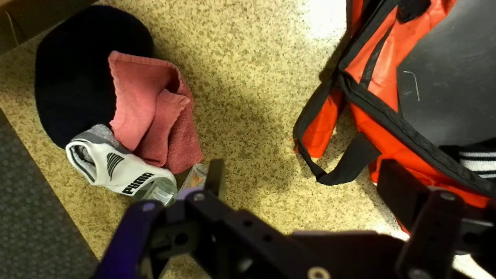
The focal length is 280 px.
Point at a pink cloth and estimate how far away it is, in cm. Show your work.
Position in the image: (152, 124)
Edge pixels: (141, 57), (161, 166)
Size in pixels = √((161 - 141)² + (166 - 57)²) = 111 px
Actual size ≈ 15.6 cm
Distance = focal length × actual size / size in pixels = 280 × 15.6 / 111 = 39.4 cm
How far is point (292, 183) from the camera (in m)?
0.447
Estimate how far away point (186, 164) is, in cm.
43.1
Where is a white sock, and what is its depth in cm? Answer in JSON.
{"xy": [112, 169], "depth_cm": 37.7}
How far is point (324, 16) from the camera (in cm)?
37.9
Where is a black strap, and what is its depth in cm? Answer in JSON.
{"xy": [360, 154], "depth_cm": 33.2}
